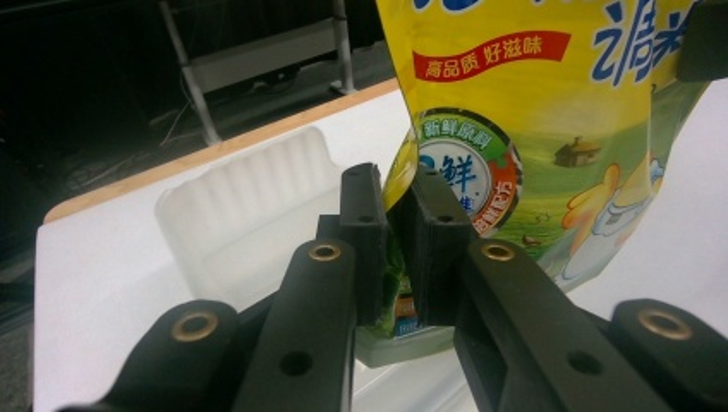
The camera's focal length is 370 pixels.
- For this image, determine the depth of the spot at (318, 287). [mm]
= 67
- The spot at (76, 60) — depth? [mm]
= 1360
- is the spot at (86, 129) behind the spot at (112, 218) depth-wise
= Yep
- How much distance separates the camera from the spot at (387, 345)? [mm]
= 115
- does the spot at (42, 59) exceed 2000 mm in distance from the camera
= Nope
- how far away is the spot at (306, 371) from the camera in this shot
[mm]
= 51
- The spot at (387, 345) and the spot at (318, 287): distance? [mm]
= 59
